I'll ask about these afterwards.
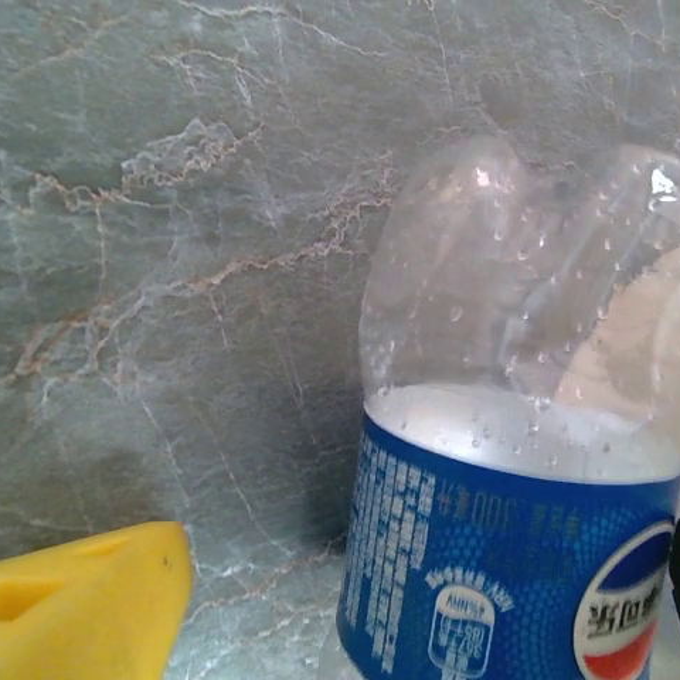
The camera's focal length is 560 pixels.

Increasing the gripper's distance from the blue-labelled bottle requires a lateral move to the left.
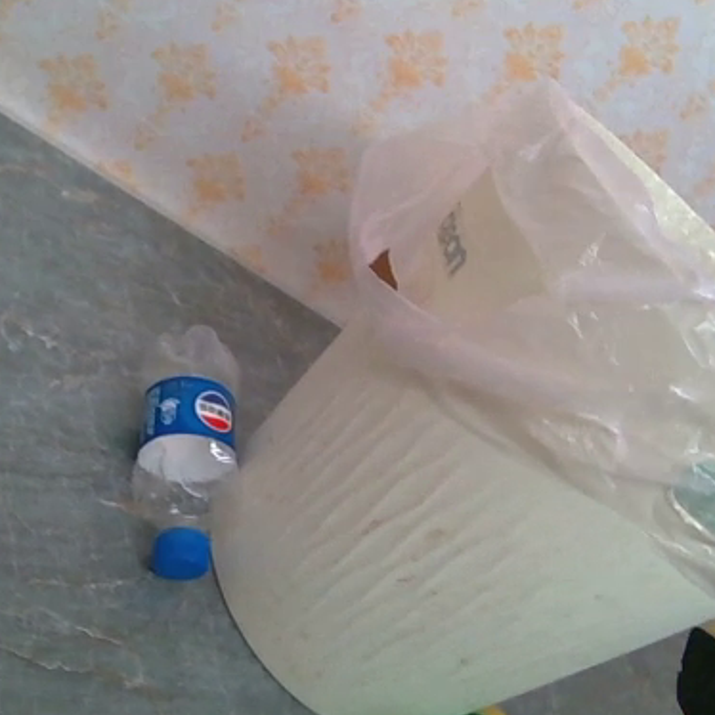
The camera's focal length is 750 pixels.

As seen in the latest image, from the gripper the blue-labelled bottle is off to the left.
